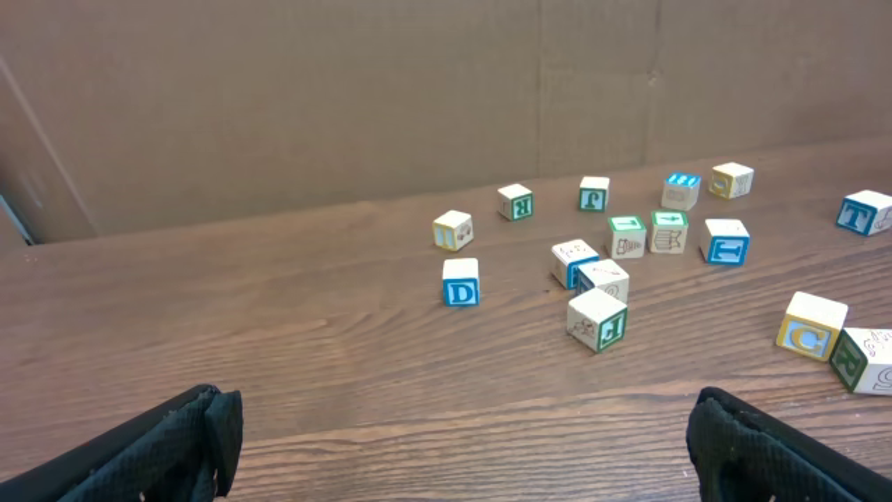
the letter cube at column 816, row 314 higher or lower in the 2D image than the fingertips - higher
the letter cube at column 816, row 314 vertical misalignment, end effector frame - 95 millimetres down
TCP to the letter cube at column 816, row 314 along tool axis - 177 millimetres
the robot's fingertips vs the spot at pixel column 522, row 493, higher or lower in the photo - higher
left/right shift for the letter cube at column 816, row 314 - 243 millimetres right
